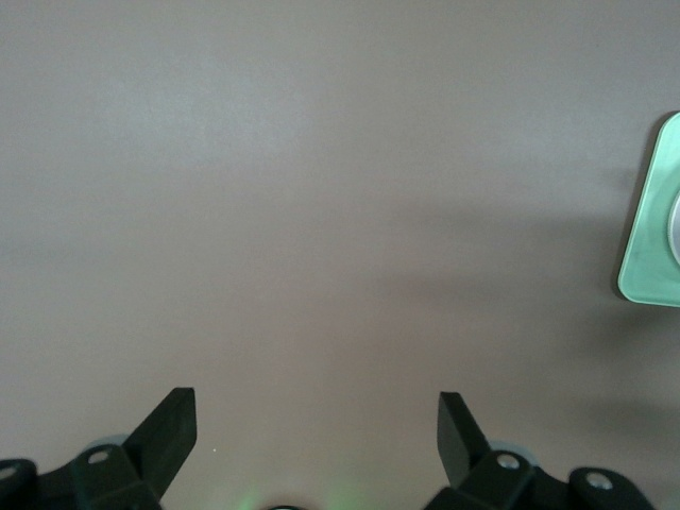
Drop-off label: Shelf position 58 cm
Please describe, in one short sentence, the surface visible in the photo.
The surface is a plain, smooth, greyish-beige one with a slight sheen.

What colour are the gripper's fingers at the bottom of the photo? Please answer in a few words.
Black.

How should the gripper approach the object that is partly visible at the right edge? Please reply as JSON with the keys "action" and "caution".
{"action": "Move the camera to the right to bring the whole object into view before attempting a grasp.", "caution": "Approach slowly, as most of the object lies outside the frame."}

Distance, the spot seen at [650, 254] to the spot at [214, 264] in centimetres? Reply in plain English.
Just about 62.2 cm.

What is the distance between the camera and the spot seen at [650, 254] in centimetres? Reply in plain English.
Roughly 57.7 cm.

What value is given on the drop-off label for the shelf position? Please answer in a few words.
58 cm.

